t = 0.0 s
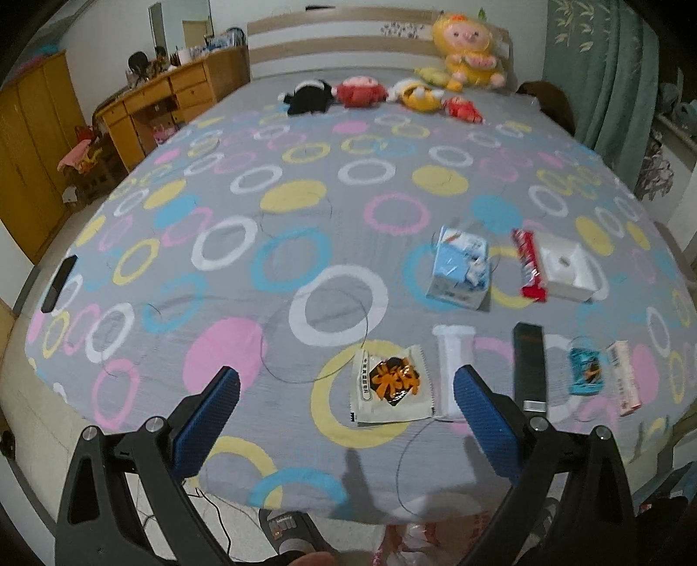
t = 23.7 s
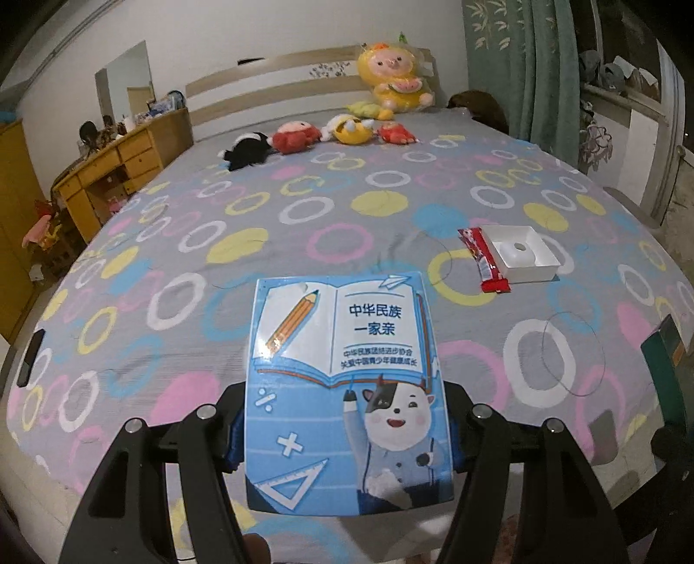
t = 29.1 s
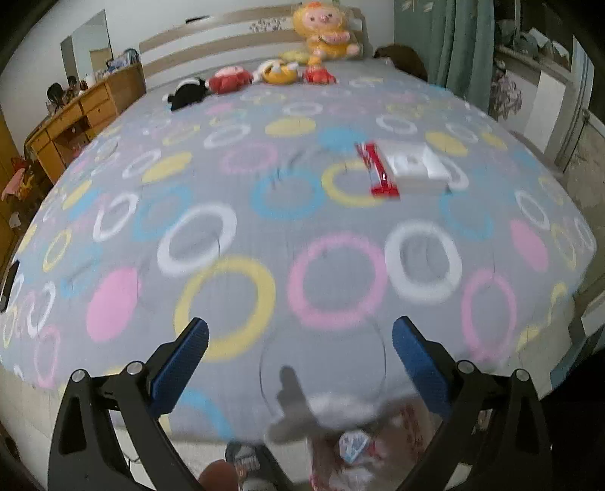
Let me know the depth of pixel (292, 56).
1.014 meters
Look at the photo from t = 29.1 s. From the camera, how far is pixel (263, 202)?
0.293 meters
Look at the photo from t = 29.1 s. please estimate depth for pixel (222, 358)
0.178 meters
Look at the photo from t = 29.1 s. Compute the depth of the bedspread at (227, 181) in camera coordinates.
0.328 meters
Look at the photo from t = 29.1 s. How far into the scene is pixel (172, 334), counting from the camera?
0.191 meters
